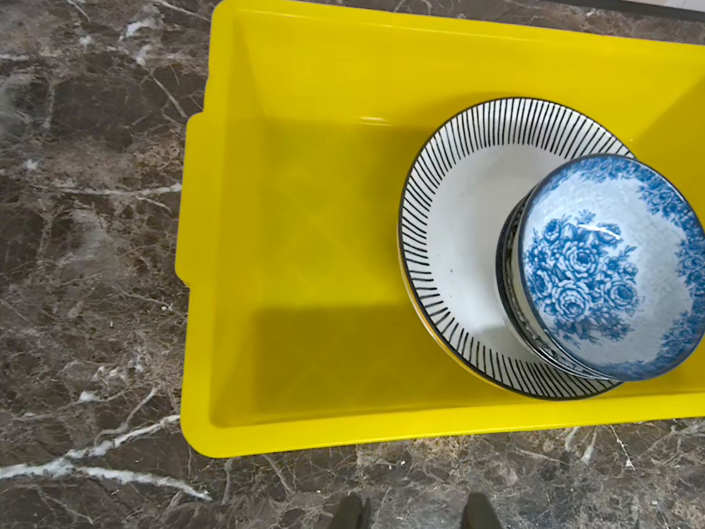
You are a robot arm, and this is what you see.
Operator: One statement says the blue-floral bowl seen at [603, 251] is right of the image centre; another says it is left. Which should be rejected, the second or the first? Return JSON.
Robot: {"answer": "the second"}
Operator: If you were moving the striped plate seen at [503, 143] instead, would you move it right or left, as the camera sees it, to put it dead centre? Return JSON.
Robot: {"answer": "left"}
